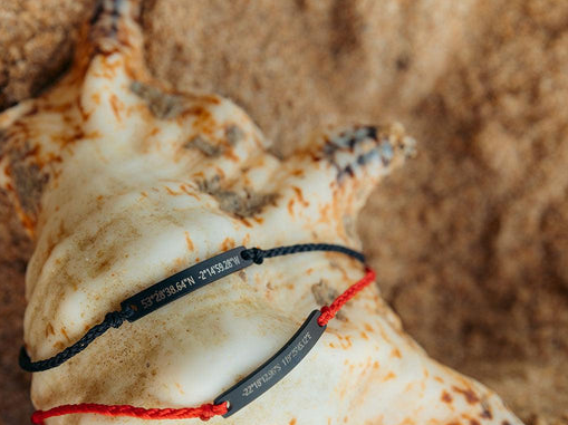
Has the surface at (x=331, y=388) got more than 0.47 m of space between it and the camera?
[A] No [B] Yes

[A] No

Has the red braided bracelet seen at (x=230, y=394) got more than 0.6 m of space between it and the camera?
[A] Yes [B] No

[B] No

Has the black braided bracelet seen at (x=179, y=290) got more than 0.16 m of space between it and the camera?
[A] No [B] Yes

[B] Yes

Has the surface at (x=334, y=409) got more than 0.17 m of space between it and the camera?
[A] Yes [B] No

[A] Yes

